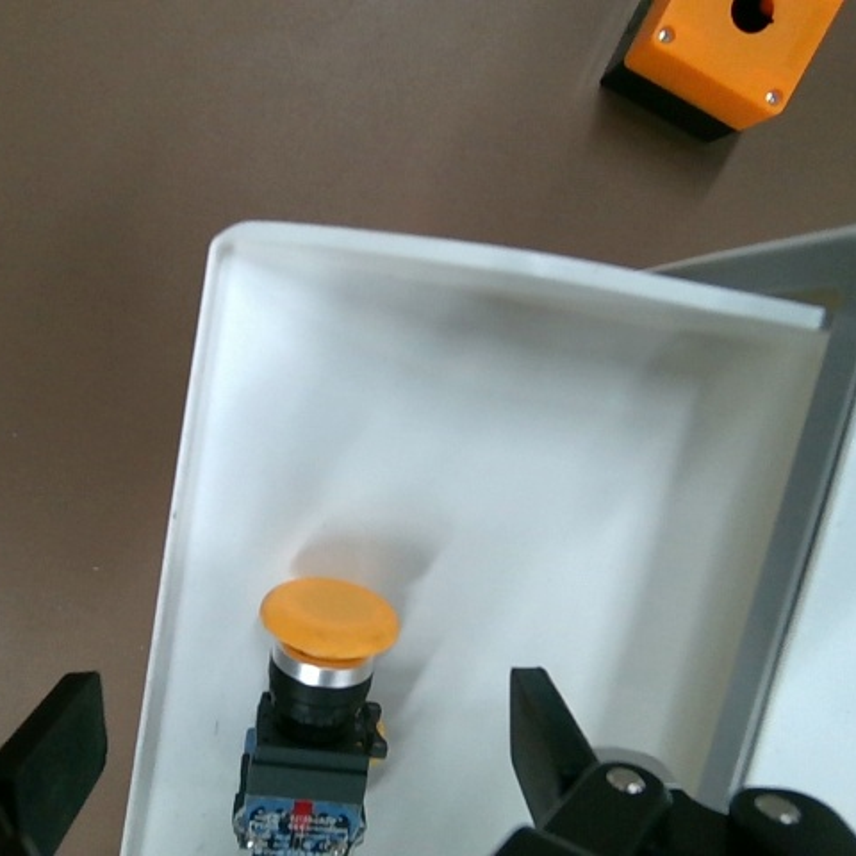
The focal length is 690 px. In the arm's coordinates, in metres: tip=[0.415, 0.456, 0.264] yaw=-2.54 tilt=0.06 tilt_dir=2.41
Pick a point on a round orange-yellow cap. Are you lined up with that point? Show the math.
Round orange-yellow cap: at (325, 619)
Spot straight below the gripper: (308, 650)
Gap right in the image: about 0.004 m
Gap up in the image: about 0.006 m
Image right, in the arm's axes = (cos(yaw), sin(yaw)) = (cos(-2.54), sin(-2.54)) = (-0.824, -0.566)
Image up, in the arm's axes = (-sin(yaw), cos(yaw)) = (0.566, -0.824)
Move = gap right * image right + gap up * image up = 0.004 * (-0.824, -0.566) + 0.006 * (0.566, -0.824) = (0.000, -0.007) m
Goal = tip + move = (0.415, 0.456) + (0.000, -0.007) = (0.415, 0.449) m
Distance to move = sqrt(0.000^2 + (-0.007)^2) = 0.007 m
Lined up (within 0.02 m)? 0.007 < 0.02, so yes
